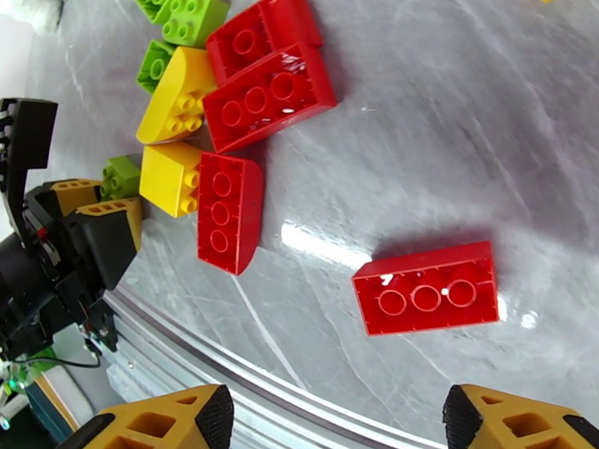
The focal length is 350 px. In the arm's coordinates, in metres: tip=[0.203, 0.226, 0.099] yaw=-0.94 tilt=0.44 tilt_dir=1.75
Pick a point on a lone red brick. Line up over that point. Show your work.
Lone red brick: at (426, 289)
Going straight down, the gripper lands at: (402, 300)
Gap right in the picture ~ 0.010 m
Gap up in the picture ~ 0.005 m
Picture right, in the arm's axes = (cos(yaw), sin(yaw)) = (cos(-0.94), sin(-0.94)) = (0.590, -0.808)
Picture up, in the arm's axes = (-sin(yaw), cos(yaw)) = (0.808, 0.590)
Move = gap right * picture right + gap up * picture up = 0.010 * (0.590, -0.808) + 0.005 * (0.808, 0.590) = (0.010, -0.005) m
New position = tip + move = (0.203, 0.226) + (0.010, -0.005) = (0.213, 0.221) m
Distance to move = sqrt(0.010**2 + (-0.005)**2) = 0.011 m
Lined up to begin with (within 0.02 m)? 0.011 < 0.02, so yes
